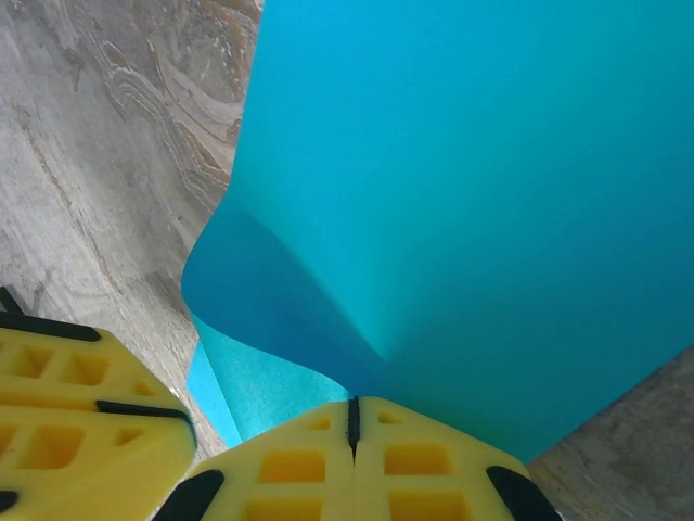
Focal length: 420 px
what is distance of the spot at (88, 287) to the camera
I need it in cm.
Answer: roughly 23.1 cm
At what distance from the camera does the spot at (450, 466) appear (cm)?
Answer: roughly 6.6 cm
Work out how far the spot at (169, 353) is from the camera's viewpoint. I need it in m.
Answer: roughly 0.181 m
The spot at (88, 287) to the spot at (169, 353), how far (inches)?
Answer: roughly 3.4 in
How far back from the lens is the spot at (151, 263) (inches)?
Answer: roughly 6.5 in
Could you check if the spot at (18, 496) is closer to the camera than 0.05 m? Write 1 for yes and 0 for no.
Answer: 0
